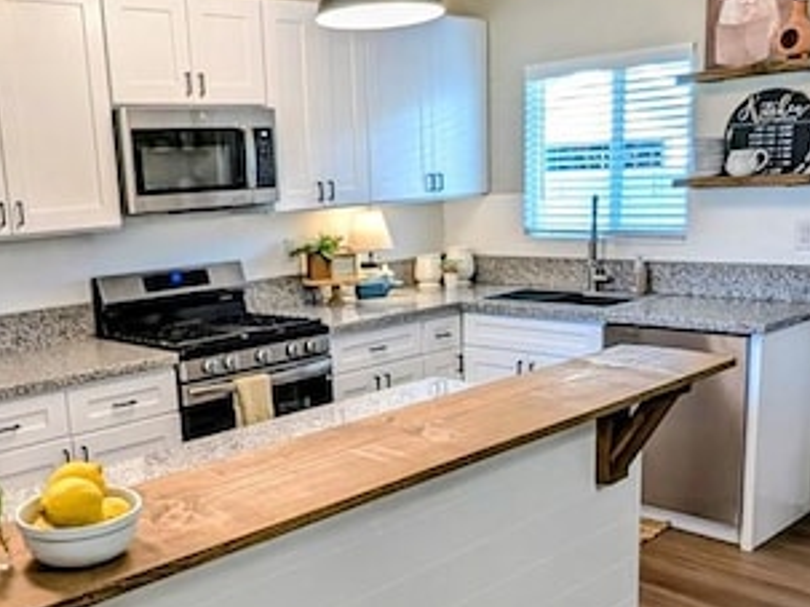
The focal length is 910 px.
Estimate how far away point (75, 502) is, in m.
1.277
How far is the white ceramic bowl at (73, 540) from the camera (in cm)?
126.3
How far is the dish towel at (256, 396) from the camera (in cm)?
285.0
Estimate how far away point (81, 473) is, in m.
1.327
